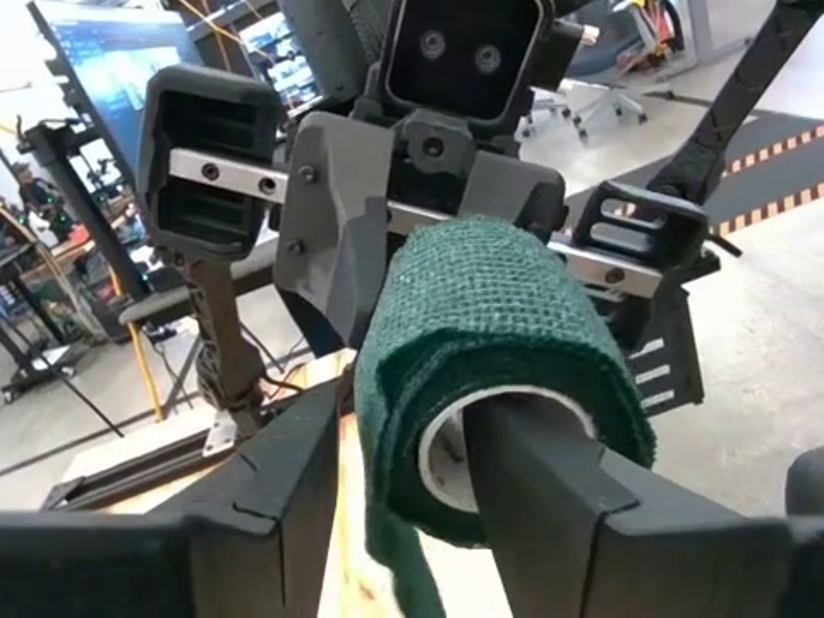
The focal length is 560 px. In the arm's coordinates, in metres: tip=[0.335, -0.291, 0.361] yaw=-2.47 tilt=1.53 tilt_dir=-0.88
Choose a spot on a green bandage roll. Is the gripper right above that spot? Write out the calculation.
Green bandage roll: at (498, 387)
Going straight down, the gripper lands at: (406, 411)
Gap right in the picture: about 0.017 m
Gap up in the picture: about -0.014 m, after correcting for the viewing angle (in raw pixels, the point is above the landing spot)
Picture right, in the arm's axes = (cos(yaw), sin(yaw)) = (cos(-2.47), sin(-2.47)) = (-0.783, -0.622)
Picture up, in the arm's axes = (-sin(yaw), cos(yaw)) = (0.622, -0.783)
Move = gap right * picture right + gap up * picture up = 0.017 * (-0.783, -0.622) + (-0.014) * (0.622, -0.783) = (-0.022, 0.000) m
Goal = tip + move = (0.335, -0.291) + (-0.022, 0.000) = (0.313, -0.291) m
Length of the move = sqrt((-0.022)^2 + 0.000^2) = 0.022 m
Lined up (within 0.02 m)? 0.022 >= 0.02, so no
